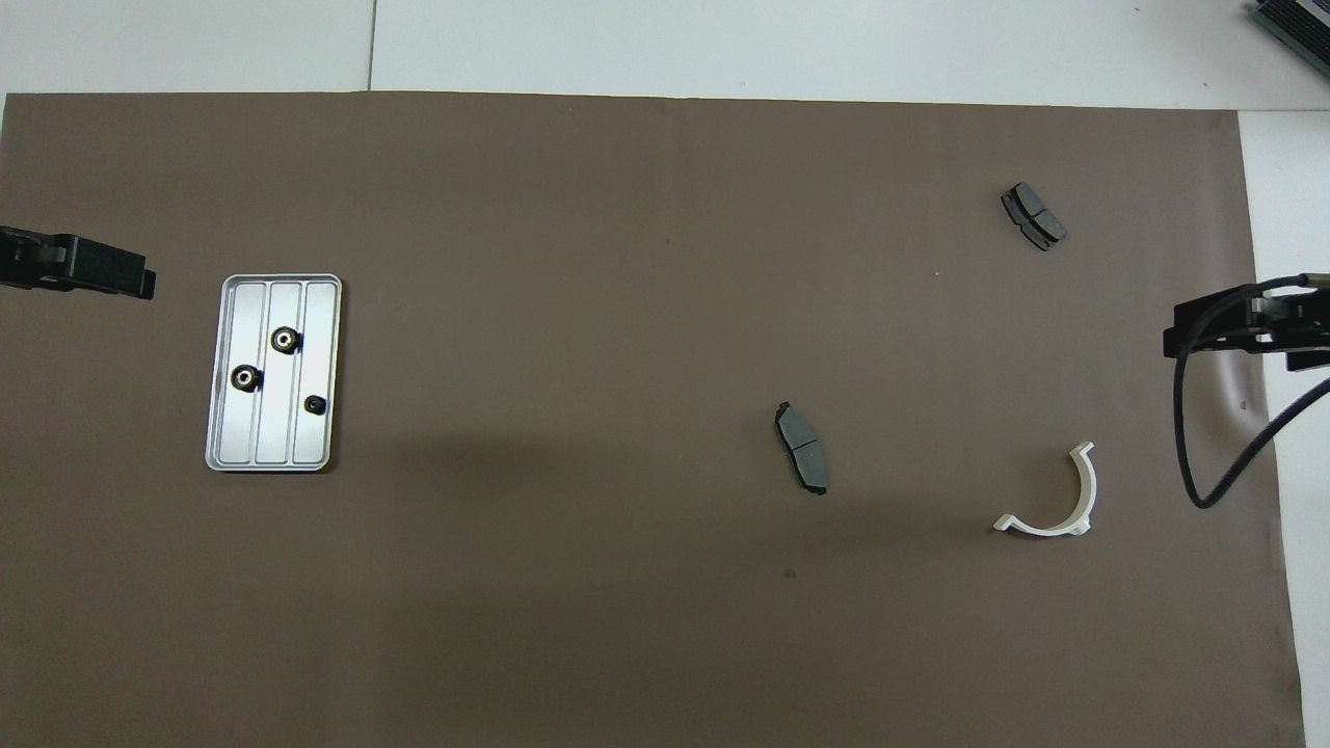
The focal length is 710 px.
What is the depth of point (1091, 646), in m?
0.844
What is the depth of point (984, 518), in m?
0.860
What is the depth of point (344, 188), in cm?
90.4
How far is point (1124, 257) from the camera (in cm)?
89.9
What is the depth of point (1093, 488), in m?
0.851
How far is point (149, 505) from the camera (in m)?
0.853
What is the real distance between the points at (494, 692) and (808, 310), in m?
0.591
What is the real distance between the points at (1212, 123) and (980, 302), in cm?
40.0
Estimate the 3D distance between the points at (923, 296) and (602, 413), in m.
0.429
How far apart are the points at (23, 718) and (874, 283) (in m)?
1.119
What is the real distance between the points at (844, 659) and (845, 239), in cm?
51.2
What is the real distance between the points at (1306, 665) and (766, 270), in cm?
79.5
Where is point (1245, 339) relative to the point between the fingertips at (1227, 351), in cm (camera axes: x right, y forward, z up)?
-4.0, -6.5, 0.6
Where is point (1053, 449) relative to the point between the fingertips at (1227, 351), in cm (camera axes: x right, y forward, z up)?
5.3, 33.6, -10.8
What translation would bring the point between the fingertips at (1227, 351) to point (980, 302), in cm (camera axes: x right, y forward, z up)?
-2.4, 36.3, 7.3
